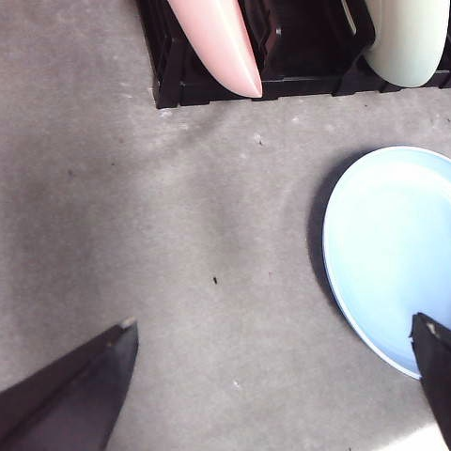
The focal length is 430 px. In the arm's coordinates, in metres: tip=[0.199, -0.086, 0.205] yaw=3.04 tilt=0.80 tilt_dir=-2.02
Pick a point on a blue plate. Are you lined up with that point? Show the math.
Blue plate: pixel (423, 254)
Where the gripper would land if lowered straight down: (186, 369)
Gap right in the picture ≈ 0.205 m
Gap up in the picture ≈ 0.102 m
Picture right, in the arm's axes = (cos(yaw), sin(yaw)) = (cos(3.04), sin(3.04)) = (-0.995, 0.101)
Picture up, in the arm's axes = (-sin(yaw), cos(yaw)) = (-0.101, -0.995)
Move = gap right × picture right + gap up × picture up = 0.205 × (-0.995, 0.101) + 0.102 × (-0.101, -0.995) = (-0.214, -0.081) m
New position = tip + move = (0.199, -0.086) + (-0.214, -0.081) = (-0.015, -0.167) m
Length of the move = √((-0.214)² + (-0.081)²) = 0.229 m
Lined up (within 0.02 m)? 0.229 ≥ 0.02, so no
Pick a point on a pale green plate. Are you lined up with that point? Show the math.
Pale green plate: pixel (406, 38)
Where the gripper would land if lowered straight down: (186, 369)
Gap right in the picture ≈ 0.114 m
Gap up in the picture ≈ 0.209 m
Picture right, in the arm's axes = (cos(yaw), sin(yaw)) = (cos(3.04), sin(3.04)) = (-0.995, 0.101)
Picture up, in the arm's axes = (-sin(yaw), cos(yaw)) = (-0.101, -0.995)
Move = gap right × picture right + gap up × picture up = 0.114 × (-0.995, 0.101) + 0.209 × (-0.101, -0.995) = (-0.135, -0.196) m
New position = tip + move = (0.199, -0.086) + (-0.135, -0.196) = (0.064, -0.282) m
Length of the move = √((-0.135)² + (-0.196)²) = 0.238 m
Lined up (within 0.02 m)? 0.238 ≥ 0.02, so no
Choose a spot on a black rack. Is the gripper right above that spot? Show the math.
Black rack: pixel (307, 80)
Where the gripper would land if lowered straight down: (186, 369)
Gap right in the picture ≈ 0.080 m
Gap up in the picture ≈ 0.235 m
Picture right, in the arm's axes = (cos(yaw), sin(yaw)) = (cos(3.04), sin(3.04)) = (-0.995, 0.101)
Picture up, in the arm's axes = (-sin(yaw), cos(yaw)) = (-0.101, -0.995)
Move = gap right × picture right + gap up × picture up = 0.080 × (-0.995, 0.101) + 0.235 × (-0.101, -0.995) = (-0.103, -0.226) m
New position = tip + move = (0.199, -0.086) + (-0.103, -0.226) = (0.096, -0.312) m
Length of the move = √((-0.103)² + (-0.226)²) = 0.248 m
Lined up (within 0.02 m)? 0.248 ≥ 0.02, so no
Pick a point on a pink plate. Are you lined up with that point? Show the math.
Pink plate: pixel (218, 43)
Where the gripper would land if lowered straight down: (186, 369)
Gap right in the picture ≈ -0.012 m (measured parallel to the ground, though from here the point appears right of the landing spot)
Gap up in the picture ≈ 0.166 m
Picture right, in the arm's axes = (cos(yaw), sin(yaw)) = (cos(3.04), sin(3.04)) = (-0.995, 0.101)
Picture up, in the arm's axes = (-sin(yaw), cos(yaw)) = (-0.101, -0.995)
Move = gap right × picture right + gap up × picture up = -0.012 × (-0.995, 0.101) + 0.166 × (-0.101, -0.995) = (-0.005, -0.166) m
New position = tip + move = (0.199, -0.086) + (-0.005, -0.166) = (0.194, -0.252) m
Length of the move = √((-0.005)² + (-0.166)²) = 0.166 m
Lined up (within 0.02 m)? 0.166 ≥ 0.02, so no
